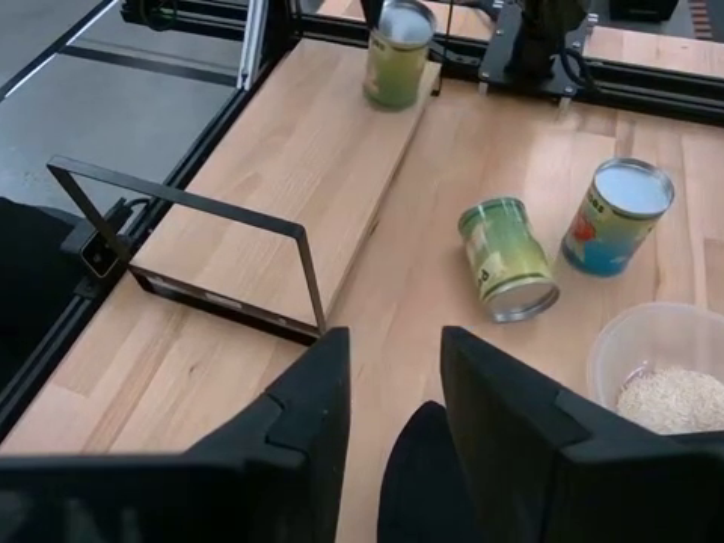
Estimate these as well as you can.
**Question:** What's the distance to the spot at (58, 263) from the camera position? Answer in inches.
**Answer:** approximately 22.3in

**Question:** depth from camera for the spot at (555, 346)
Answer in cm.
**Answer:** approximately 45.0cm

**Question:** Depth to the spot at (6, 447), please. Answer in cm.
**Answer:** approximately 40.7cm

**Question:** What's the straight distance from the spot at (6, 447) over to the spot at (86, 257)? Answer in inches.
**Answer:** approximately 6.9in

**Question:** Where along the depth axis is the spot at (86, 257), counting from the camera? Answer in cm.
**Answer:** approximately 45.8cm

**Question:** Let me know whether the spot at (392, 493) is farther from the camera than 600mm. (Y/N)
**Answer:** N

